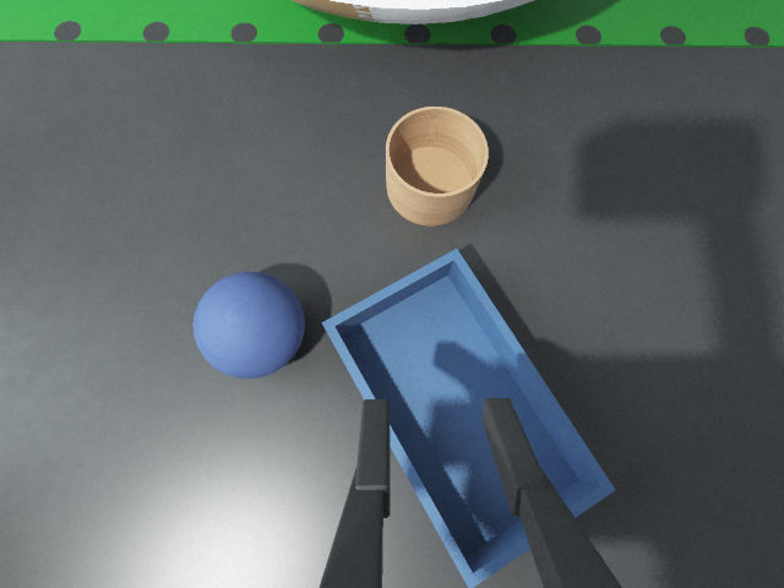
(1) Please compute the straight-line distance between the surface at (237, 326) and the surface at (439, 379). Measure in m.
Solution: Roughly 0.081 metres.
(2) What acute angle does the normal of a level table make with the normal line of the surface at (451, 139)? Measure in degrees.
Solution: Roughly 89 degrees.
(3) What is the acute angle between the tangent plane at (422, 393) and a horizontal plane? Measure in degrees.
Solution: Roughly 0 degrees.
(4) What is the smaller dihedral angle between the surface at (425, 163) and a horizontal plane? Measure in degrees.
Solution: Roughly 0 degrees.
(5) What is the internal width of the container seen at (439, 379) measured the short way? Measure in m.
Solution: Roughly 0.052 metres.
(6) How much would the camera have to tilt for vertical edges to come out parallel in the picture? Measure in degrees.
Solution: Roughly 74 degrees.
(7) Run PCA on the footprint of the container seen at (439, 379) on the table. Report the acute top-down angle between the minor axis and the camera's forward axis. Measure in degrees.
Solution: Roughly 60 degrees.
